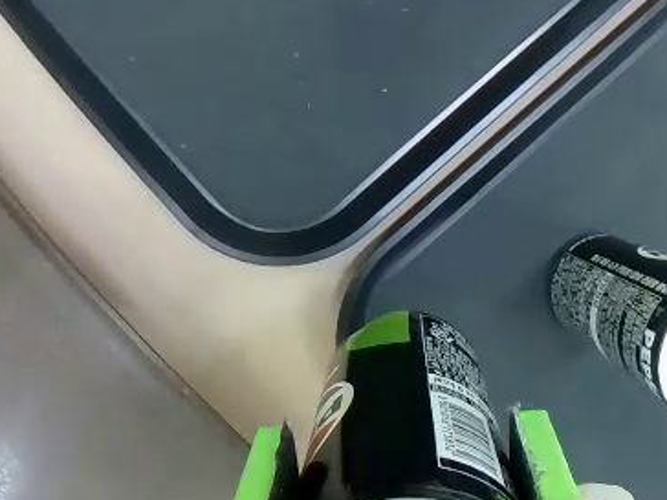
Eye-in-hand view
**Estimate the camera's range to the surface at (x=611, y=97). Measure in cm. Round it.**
30 cm

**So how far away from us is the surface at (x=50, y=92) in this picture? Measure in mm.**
289 mm

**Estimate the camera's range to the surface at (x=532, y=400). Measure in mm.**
326 mm

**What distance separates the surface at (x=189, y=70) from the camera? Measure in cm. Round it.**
29 cm

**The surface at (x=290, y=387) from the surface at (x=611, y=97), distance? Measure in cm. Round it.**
21 cm

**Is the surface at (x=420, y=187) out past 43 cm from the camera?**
no

